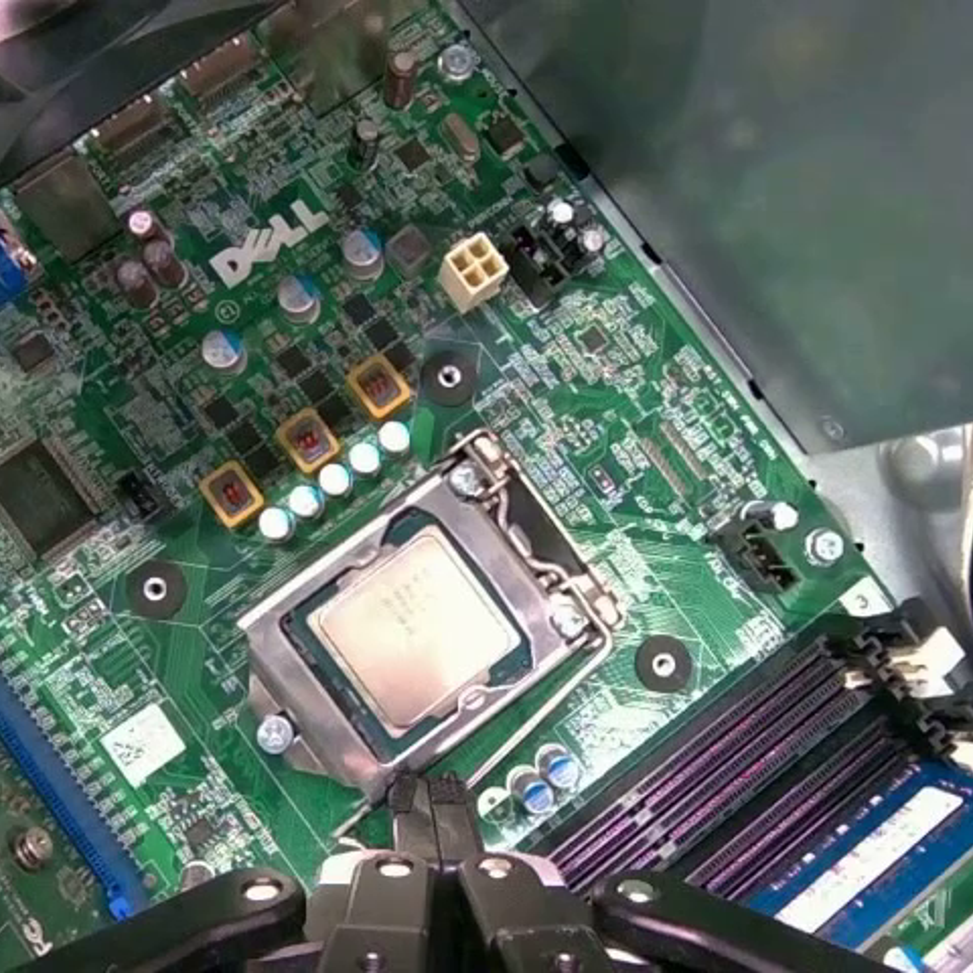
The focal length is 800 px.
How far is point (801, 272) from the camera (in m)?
0.149
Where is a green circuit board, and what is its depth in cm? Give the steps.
Pixel: (609, 400)
Opposite edges: (32, 710), (637, 256)
Size in the image = sqrt((637 - 32)^2 + (710 - 256)^2) = 756 px
Real size ≈ 16.0 cm
Distance from the camera = focal length * real size / size in the image = 800 * 16.0 / 756 = 16.9 cm
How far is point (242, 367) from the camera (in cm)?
16.8
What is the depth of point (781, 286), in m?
0.156
